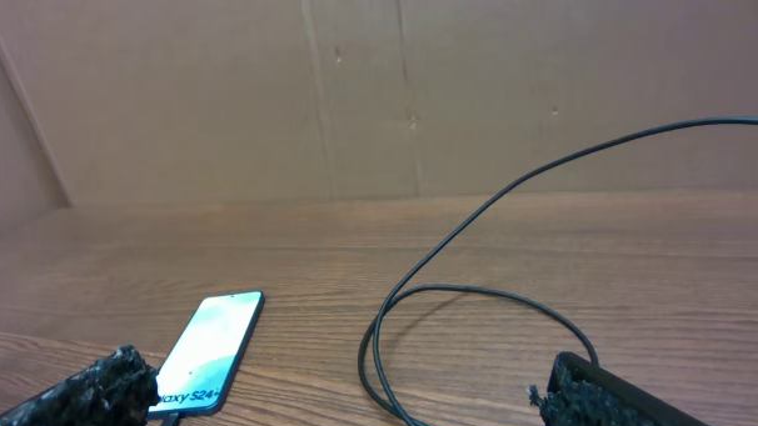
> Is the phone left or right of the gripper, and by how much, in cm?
left: 14.0
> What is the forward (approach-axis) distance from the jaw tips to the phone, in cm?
20.5
